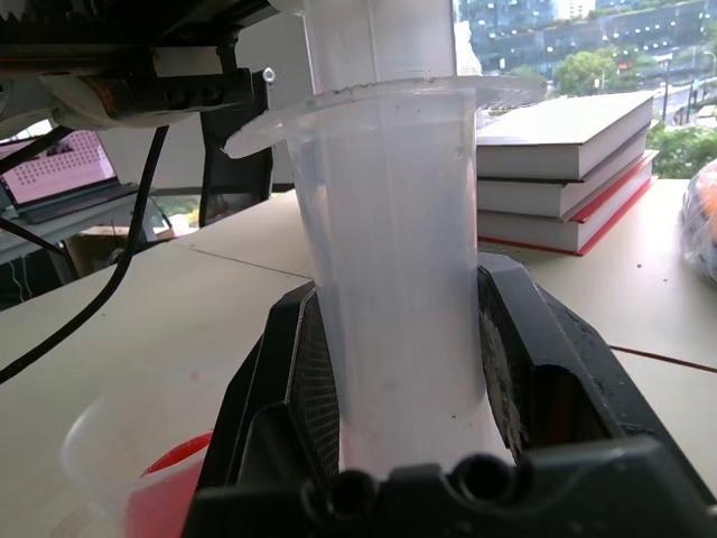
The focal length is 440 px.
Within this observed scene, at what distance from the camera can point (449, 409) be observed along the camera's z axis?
8.8cm

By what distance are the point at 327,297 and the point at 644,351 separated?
0.26 m

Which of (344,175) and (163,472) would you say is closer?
(344,175)

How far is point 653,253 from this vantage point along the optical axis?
1.222 feet

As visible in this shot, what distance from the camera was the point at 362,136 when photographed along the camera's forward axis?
73 mm

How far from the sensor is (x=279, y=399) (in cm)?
6.2

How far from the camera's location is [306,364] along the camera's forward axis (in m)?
0.07

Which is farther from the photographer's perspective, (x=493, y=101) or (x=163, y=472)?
(x=163, y=472)

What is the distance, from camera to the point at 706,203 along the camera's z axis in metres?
0.33

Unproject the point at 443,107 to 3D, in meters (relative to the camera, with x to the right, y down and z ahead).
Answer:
(0.015, -0.027, 0.073)

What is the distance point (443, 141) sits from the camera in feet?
0.25

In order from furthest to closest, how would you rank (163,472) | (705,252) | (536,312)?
(705,252), (163,472), (536,312)

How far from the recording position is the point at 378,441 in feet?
0.30

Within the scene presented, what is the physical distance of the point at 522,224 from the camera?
408 mm

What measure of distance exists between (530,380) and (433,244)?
28 millimetres

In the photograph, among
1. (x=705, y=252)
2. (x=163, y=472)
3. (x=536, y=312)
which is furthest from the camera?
(x=705, y=252)

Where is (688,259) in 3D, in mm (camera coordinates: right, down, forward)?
(261, -8, 337)

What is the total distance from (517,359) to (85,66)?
11.5cm

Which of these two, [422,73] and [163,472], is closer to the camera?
[422,73]

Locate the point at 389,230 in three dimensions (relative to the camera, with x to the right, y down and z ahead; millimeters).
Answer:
(7, -7, 77)

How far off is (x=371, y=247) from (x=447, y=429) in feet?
0.14

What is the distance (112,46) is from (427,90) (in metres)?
0.08
